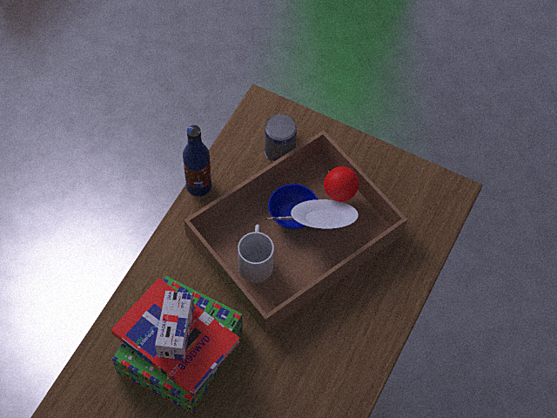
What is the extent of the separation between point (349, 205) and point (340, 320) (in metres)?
0.267

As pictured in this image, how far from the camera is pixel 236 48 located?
3614 millimetres

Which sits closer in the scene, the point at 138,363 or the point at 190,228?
the point at 138,363

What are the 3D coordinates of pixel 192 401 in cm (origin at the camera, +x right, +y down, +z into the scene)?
(-17.5, 39.3, 204.2)

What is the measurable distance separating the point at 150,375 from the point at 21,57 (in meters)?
1.884

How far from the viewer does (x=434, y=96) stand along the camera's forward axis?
138.89 inches

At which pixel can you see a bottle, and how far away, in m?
[197, 164], 2.223 m

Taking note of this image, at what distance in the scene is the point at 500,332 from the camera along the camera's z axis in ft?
10.148

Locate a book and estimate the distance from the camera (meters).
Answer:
[200,344], 2.050 meters

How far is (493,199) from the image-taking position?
130.91 inches

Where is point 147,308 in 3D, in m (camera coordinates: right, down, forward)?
(-0.273, 0.208, 2.087)

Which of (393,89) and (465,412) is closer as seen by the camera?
(465,412)

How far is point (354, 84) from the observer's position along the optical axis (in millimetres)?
3545

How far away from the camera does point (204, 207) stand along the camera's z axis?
88.40 inches

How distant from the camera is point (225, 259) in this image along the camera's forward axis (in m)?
2.264

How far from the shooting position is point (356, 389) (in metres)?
2.122

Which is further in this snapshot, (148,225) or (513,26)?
(513,26)

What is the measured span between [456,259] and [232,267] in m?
1.174

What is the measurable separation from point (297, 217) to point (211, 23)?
163.2 centimetres
